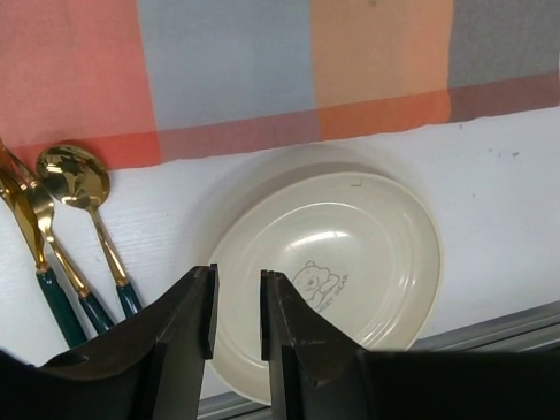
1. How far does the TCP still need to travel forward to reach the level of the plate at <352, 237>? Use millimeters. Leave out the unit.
134
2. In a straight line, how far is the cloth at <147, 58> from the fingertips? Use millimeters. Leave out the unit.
165
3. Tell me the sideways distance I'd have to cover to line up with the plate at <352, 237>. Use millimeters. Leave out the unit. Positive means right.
80
